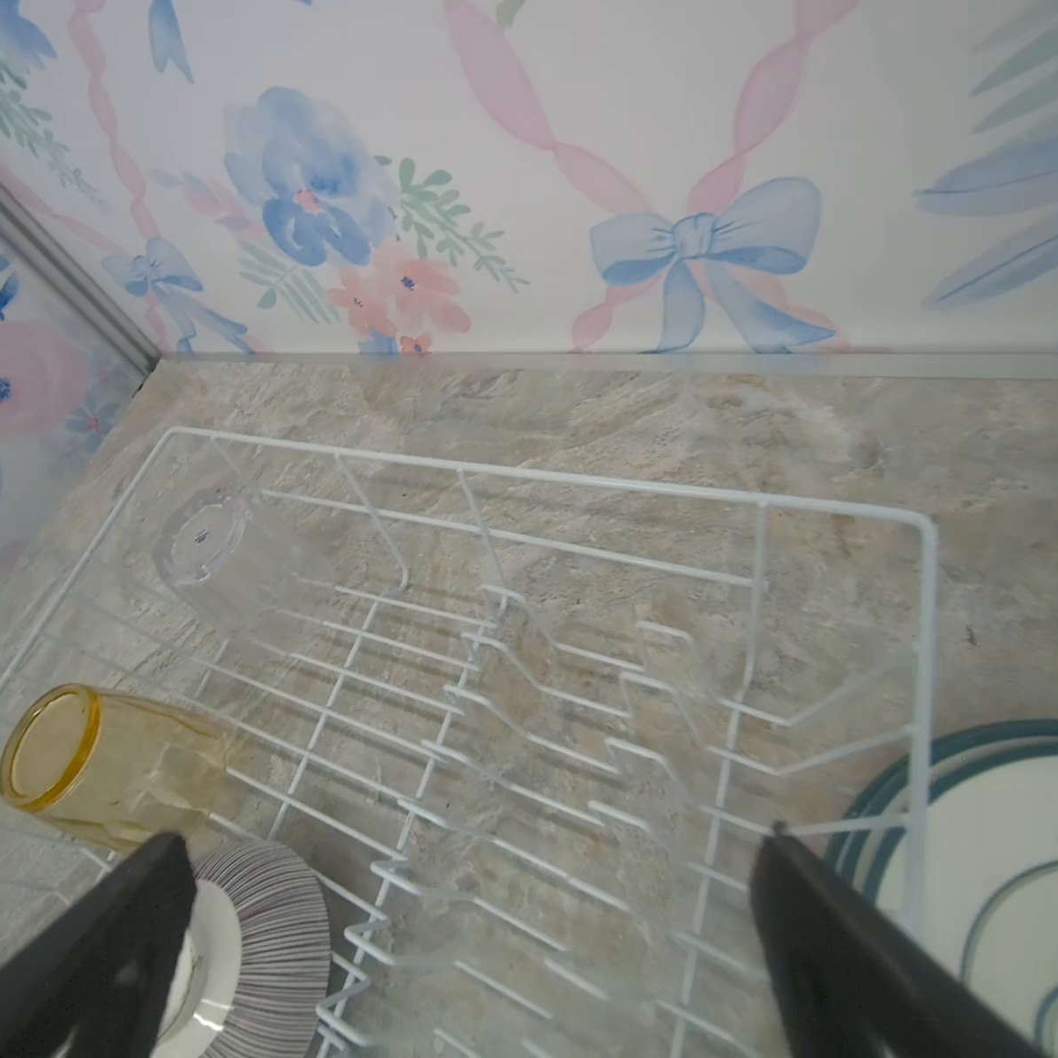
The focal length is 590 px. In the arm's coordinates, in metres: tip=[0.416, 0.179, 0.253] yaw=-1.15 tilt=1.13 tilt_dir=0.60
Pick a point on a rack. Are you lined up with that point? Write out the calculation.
Rack: pixel (590, 674)
Going straight down, the gripper lands at: (640, 949)
Error right in the image ≈ -0.007 m
Error up in the image ≈ 0.126 m
Image right, in the arm's axes = (cos(yaw), sin(yaw)) = (cos(-1.15), sin(-1.15)) = (0.408, -0.913)
Image up, in the arm's axes = (-sin(yaw), cos(yaw)) = (0.913, 0.408)
Move = error right × image right + error up × image up = -0.007 × (0.408, -0.913) + 0.126 × (0.913, 0.408) = (0.112, 0.058) m
Goal = tip + move = (0.416, 0.179) + (0.112, 0.058) = (0.528, 0.237) m
Distance to move = √(0.112² + 0.058²) = 0.126 m
Lined up (within 0.02 m)? 0.126 ≥ 0.02, so no
